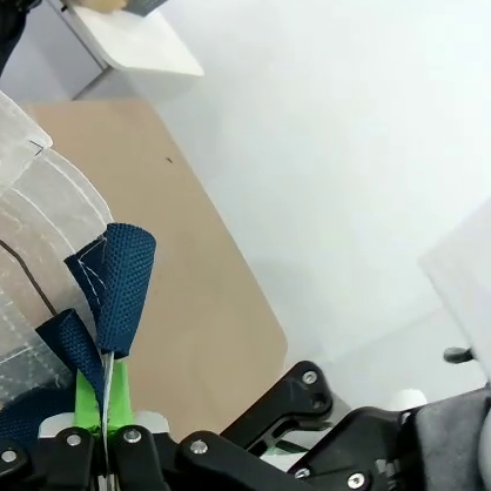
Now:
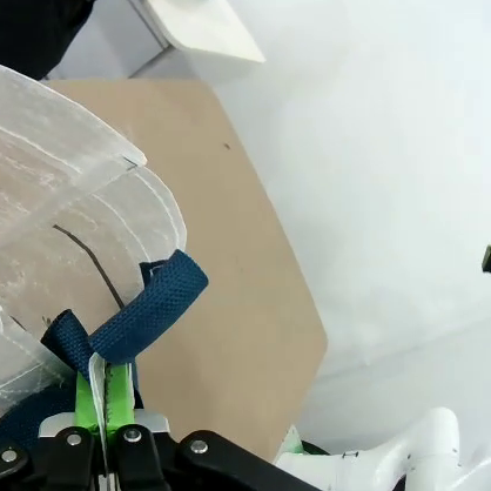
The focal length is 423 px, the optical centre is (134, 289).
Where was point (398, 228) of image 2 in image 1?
[346, 225]
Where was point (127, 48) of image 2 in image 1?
[68, 72]
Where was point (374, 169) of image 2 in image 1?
[317, 171]
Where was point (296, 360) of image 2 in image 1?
[255, 360]
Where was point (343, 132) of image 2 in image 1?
[284, 137]
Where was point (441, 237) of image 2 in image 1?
[389, 230]
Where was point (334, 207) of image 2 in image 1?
[280, 211]
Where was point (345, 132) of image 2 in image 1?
[286, 137]
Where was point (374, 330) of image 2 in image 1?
[331, 327]
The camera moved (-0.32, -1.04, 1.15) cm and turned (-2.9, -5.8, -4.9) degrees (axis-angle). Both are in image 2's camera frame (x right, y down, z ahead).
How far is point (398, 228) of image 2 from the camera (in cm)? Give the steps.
In image 1: (346, 225)
Lens distortion: too large to triangulate
Estimated depth ≈ 108.0 cm
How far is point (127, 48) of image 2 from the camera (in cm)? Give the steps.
In image 1: (68, 72)
Lens distortion: too large to triangulate
Estimated depth ≈ 144.1 cm
